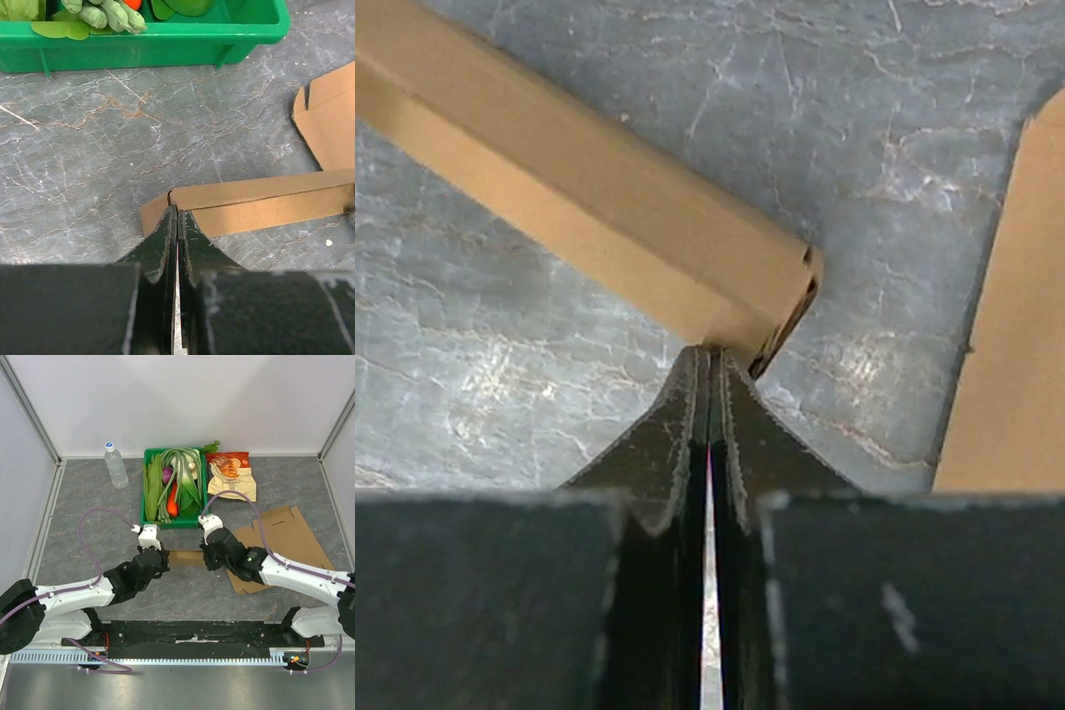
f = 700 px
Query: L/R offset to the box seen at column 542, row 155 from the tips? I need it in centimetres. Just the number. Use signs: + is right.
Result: -3.5
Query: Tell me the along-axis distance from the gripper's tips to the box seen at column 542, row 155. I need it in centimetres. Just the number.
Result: 3.7
